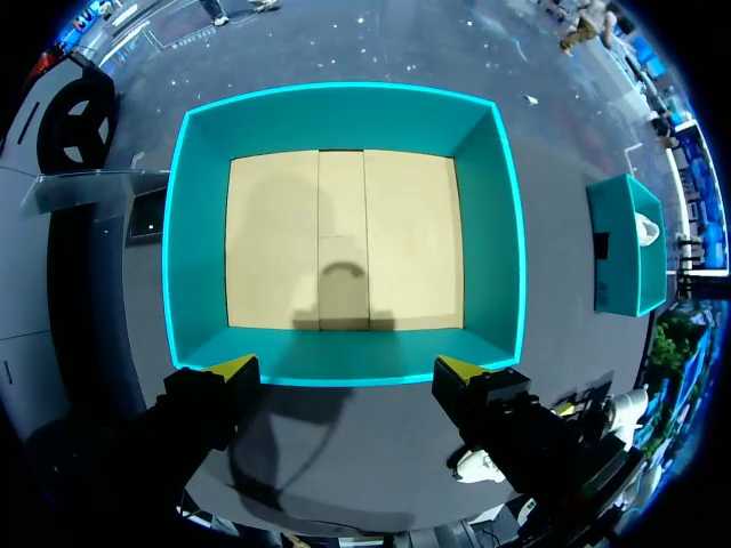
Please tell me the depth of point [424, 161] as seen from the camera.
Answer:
333 mm
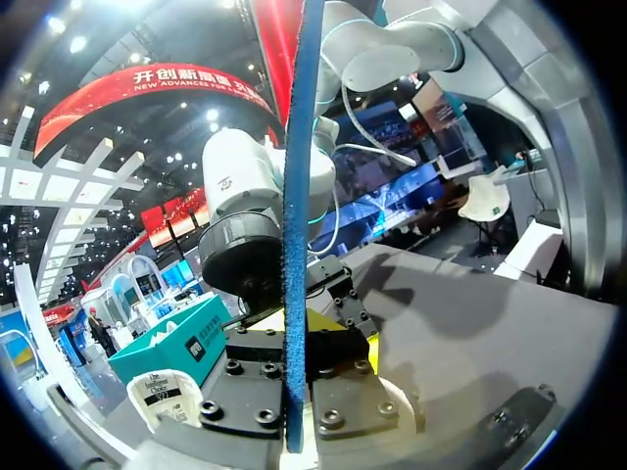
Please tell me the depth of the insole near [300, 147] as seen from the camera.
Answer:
58 mm
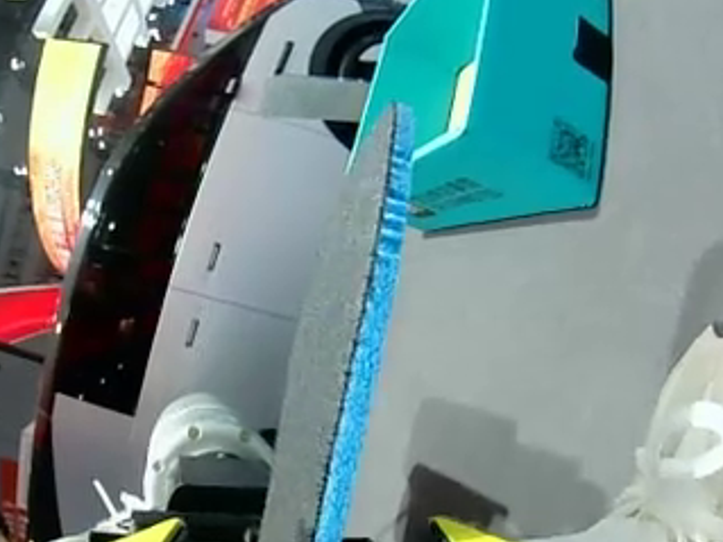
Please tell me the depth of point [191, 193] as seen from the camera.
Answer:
2467 mm
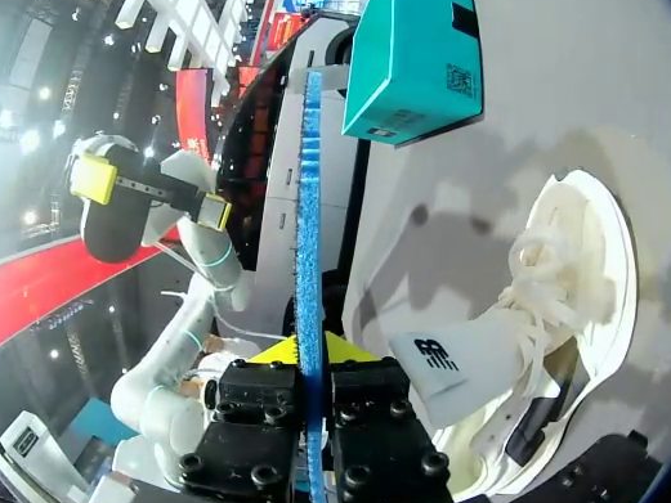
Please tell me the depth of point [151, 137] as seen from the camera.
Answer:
4838 mm
